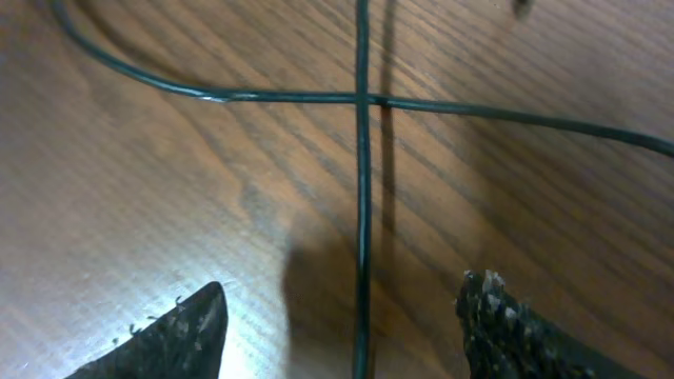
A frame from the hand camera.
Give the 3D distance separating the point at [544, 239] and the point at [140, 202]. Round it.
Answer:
Around 16 centimetres, point to point.
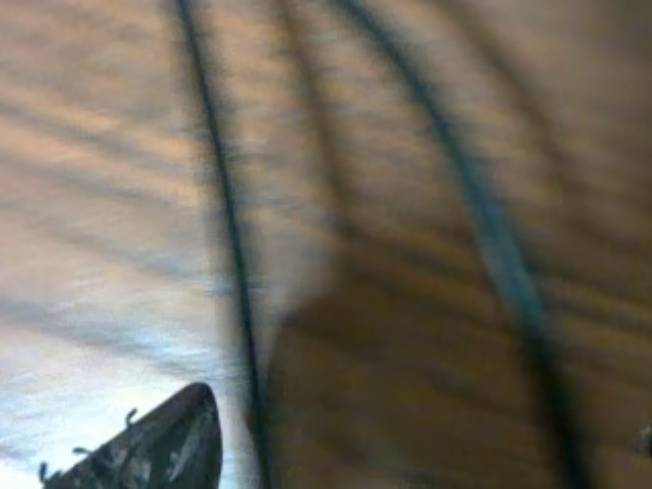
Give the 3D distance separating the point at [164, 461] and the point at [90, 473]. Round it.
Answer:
Around 1 centimetre, point to point.
